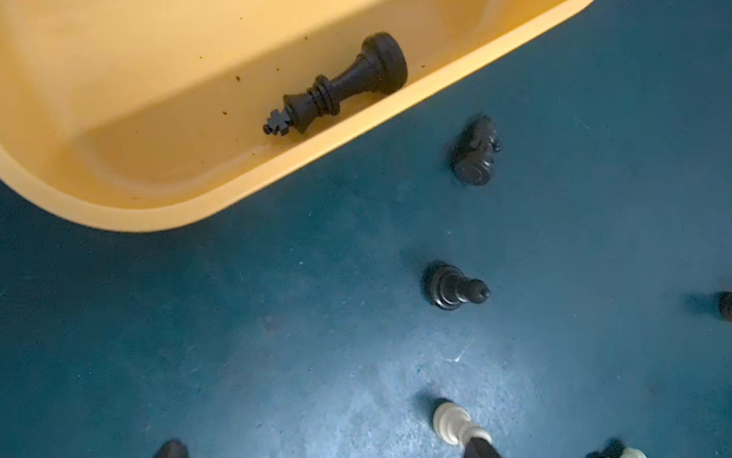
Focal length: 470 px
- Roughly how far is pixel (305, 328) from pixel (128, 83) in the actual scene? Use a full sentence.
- The Euclidean distance from pixel (305, 328) to pixel (128, 83) measures 11.9 cm.
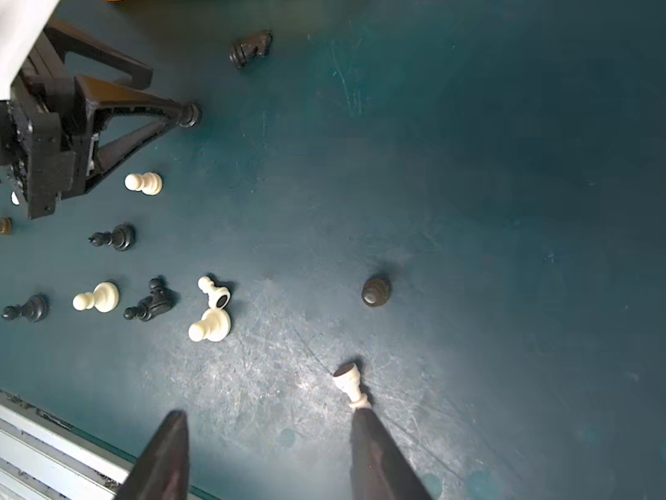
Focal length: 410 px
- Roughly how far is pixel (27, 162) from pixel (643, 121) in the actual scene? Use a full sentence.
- The Euclidean distance from pixel (27, 162) to pixel (643, 121) measures 31.3 cm.
